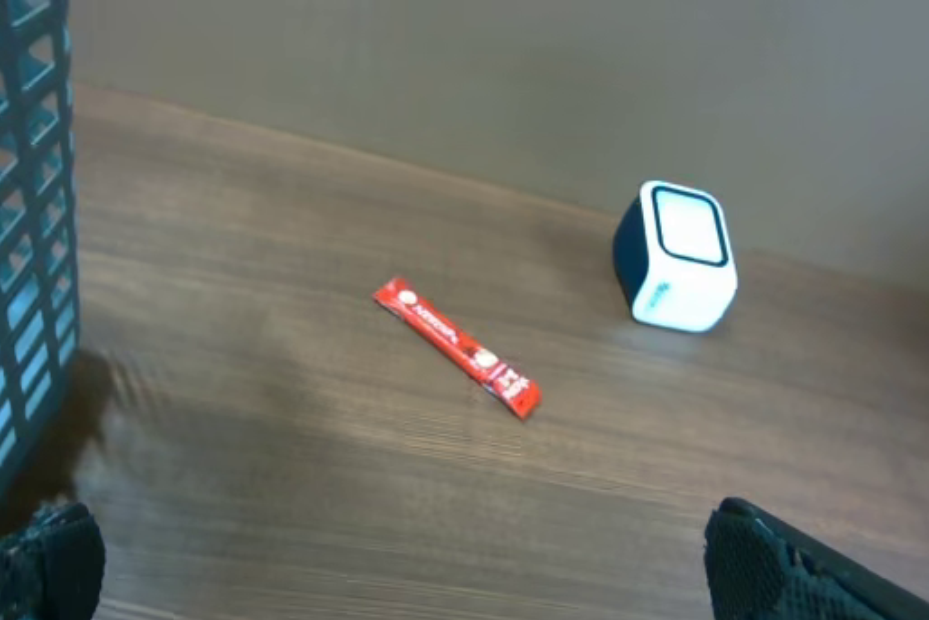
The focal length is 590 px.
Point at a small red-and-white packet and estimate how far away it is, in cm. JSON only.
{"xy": [516, 389], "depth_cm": 43.5}
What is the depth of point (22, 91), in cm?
21.0
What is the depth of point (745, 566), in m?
0.085
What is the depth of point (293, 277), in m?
0.481
